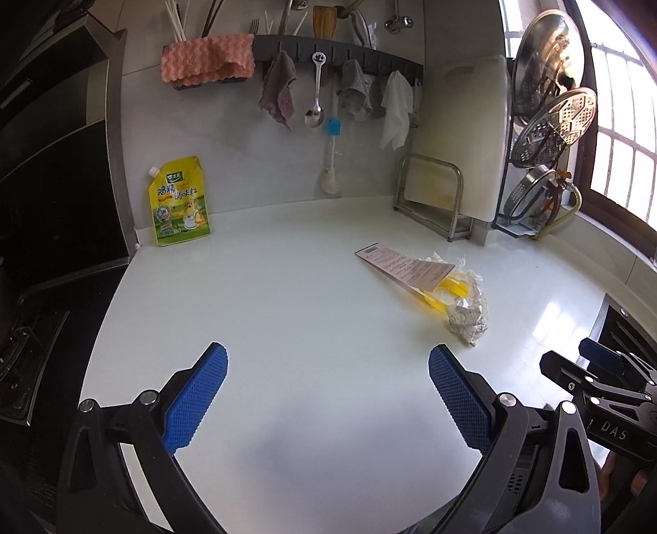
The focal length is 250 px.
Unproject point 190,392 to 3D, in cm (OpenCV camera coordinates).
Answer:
(-4.9, 4.2, 7.3)

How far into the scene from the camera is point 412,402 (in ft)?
0.656

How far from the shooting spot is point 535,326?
27.7cm

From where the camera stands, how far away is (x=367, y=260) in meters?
0.411

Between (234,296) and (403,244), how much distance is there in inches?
13.07

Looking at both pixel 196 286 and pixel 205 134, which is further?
pixel 205 134

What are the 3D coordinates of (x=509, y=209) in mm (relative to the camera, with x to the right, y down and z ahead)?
(405, -146, 446)

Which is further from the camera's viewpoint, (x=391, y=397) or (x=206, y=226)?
(x=206, y=226)

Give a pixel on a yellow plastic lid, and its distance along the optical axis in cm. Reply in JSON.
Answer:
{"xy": [446, 290], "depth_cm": 35.0}

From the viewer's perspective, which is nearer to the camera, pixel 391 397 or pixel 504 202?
pixel 391 397

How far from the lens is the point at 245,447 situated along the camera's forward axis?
0.158m

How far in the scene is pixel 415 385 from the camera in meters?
0.216

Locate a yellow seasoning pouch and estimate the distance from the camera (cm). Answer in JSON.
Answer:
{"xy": [179, 201], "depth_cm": 44.1}

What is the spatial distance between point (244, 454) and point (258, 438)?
0.73 inches

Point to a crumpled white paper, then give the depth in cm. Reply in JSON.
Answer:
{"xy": [470, 318], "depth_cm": 23.6}

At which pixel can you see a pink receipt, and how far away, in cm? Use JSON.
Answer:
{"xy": [405, 267], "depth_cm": 36.9}

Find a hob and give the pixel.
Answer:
(37, 329)

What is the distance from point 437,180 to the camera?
51.0 cm

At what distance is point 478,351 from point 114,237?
2.067 feet

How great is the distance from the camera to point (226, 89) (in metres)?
0.377

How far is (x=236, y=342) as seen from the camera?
25.5cm

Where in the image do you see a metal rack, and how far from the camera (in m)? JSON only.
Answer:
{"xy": [450, 168], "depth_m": 0.456}

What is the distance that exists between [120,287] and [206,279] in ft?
0.556
